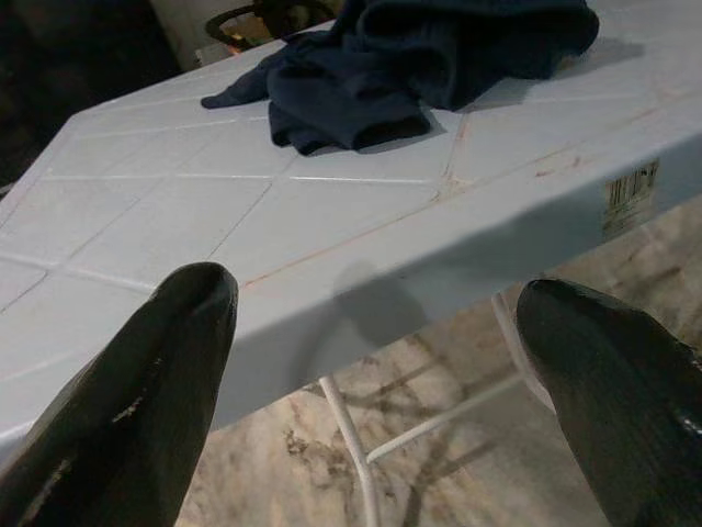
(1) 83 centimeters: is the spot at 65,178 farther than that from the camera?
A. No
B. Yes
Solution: A.
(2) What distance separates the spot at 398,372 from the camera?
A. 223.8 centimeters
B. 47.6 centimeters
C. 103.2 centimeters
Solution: C.
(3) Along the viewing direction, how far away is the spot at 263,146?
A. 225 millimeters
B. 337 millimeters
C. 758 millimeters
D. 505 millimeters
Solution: B.
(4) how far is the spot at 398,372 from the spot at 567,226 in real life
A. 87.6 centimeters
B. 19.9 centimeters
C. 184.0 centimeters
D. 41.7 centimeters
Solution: A.
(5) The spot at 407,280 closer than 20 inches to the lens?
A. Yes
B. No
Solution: A.
